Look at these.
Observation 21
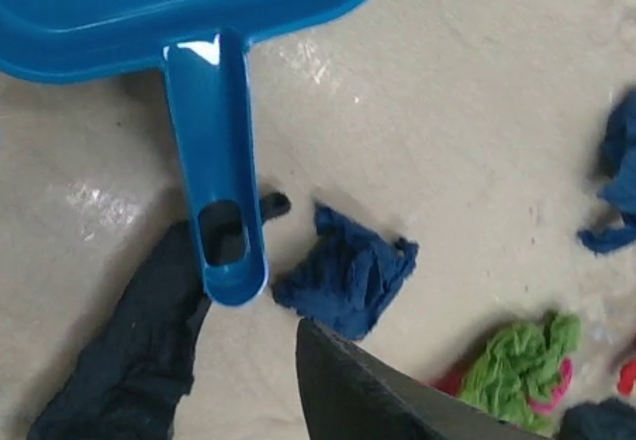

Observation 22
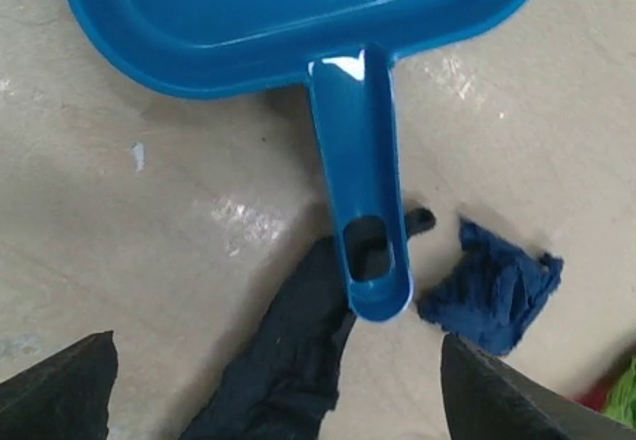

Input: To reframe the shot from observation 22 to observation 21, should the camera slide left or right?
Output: right
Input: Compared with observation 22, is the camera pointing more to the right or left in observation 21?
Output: right
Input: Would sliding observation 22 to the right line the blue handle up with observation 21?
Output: no
